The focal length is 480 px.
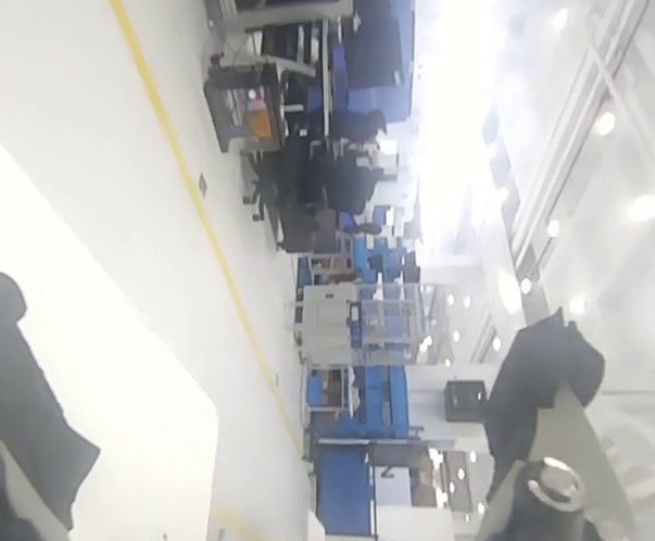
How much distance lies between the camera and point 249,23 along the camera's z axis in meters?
3.112

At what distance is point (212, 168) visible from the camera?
2997 mm

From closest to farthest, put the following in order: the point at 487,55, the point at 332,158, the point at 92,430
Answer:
1. the point at 92,430
2. the point at 332,158
3. the point at 487,55

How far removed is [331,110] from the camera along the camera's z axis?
386.0 cm

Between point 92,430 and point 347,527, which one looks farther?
point 347,527

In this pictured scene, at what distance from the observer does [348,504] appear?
6.351 m

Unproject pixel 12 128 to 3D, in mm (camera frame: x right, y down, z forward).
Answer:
(-841, -369, 1235)

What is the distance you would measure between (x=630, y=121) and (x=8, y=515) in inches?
244.98

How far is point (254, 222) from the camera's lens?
4167mm

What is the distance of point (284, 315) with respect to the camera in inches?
215.61

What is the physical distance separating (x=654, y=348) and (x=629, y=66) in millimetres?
2858

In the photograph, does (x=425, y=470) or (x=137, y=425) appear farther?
(x=425, y=470)

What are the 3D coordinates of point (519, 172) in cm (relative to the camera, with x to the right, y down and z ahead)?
(235.8, -118.4, 653.2)

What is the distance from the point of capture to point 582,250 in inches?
239.53

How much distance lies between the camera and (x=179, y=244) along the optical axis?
2399 millimetres

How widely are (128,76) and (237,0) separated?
1419 mm

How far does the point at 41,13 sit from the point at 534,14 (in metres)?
5.462

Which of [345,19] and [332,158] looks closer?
[345,19]

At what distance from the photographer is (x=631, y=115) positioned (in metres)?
5.303

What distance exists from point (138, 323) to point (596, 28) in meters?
6.261

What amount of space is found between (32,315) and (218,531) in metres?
2.947

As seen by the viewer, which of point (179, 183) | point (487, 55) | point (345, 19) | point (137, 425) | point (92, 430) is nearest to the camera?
point (92, 430)

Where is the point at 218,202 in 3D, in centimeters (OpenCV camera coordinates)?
(-72.3, -42.0, 310.1)
